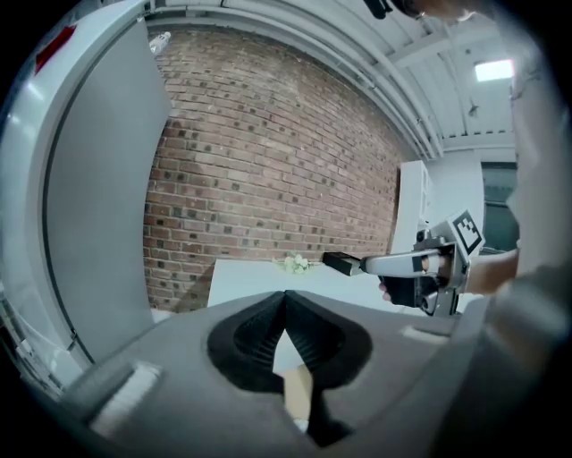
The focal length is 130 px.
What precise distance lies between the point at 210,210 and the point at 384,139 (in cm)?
188.2

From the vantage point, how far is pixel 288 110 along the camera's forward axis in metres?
0.722

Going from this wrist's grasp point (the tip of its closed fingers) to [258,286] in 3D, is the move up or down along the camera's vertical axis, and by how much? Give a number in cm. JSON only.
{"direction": "down", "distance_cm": 18.6}

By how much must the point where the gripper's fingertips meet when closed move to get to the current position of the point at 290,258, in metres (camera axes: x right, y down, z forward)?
(0.013, 0.120, 0.628)

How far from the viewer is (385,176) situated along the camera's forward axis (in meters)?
1.247

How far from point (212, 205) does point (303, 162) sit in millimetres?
607

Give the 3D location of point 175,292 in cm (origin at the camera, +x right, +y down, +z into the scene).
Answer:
(-64.0, 37.3, 61.0)

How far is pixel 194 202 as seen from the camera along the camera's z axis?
1.992 ft

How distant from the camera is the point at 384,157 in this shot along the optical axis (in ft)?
3.973

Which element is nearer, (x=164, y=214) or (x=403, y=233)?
(x=164, y=214)

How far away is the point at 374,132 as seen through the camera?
1099 mm

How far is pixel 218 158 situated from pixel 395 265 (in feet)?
2.629

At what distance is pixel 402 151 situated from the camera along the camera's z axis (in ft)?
4.668

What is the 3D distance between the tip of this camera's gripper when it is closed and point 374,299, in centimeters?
63.2

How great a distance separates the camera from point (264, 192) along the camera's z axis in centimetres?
74.9

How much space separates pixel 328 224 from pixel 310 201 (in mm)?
233

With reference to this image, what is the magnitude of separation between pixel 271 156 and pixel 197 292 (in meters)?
0.915

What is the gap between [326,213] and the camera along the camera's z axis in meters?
0.952

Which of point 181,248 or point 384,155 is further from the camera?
point 384,155

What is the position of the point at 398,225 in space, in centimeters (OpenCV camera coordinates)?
(130.0, -2.3, 130.9)

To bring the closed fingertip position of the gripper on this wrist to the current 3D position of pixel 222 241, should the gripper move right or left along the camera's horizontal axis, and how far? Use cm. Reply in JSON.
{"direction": "left", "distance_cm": 35.7}

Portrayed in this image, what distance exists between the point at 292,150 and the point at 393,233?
5.248ft

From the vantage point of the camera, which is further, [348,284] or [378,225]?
[378,225]

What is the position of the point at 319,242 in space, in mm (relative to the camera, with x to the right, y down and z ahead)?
(242, 109, 962)

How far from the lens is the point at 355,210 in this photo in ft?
3.540
